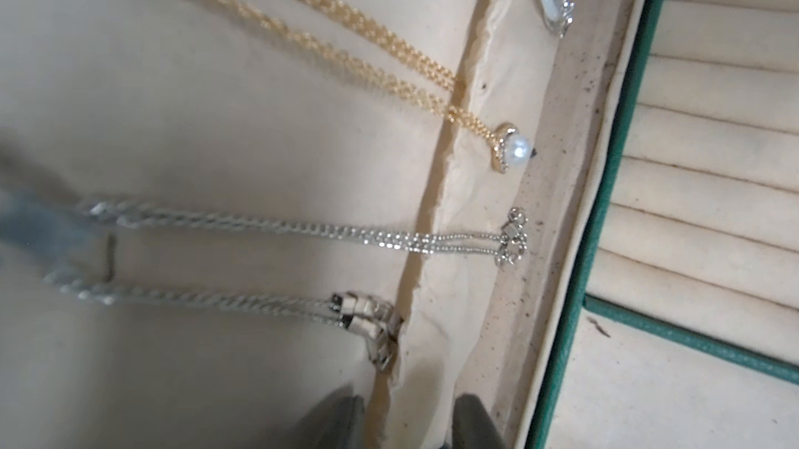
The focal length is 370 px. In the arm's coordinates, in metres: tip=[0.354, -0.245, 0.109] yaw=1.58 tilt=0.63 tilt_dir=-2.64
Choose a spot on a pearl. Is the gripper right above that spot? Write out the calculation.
Pearl: at (519, 147)
Going straight down, the gripper lands at: (446, 357)
Gap right in the image ≈ 0.029 m
Gap up in the image ≈ 0.071 m
Image right, in the arm's axes = (cos(yaw), sin(yaw)) = (cos(1.58), sin(1.58)) = (-0.009, 1.000)
Image up, in the arm's axes = (-sin(yaw), cos(yaw)) = (-1.000, -0.009)
Move = gap right × image right + gap up × image up = 0.029 × (-0.009, 1.000) + 0.071 × (-1.000, -0.009) = (-0.071, 0.028) m
Target = tip + move = (0.354, -0.245) + (-0.071, 0.028) = (0.283, -0.217) m
Length of the move = √((-0.071)² + 0.028²) = 0.076 m
Lined up (within 0.02 m)? 0.076 ≥ 0.02, so no
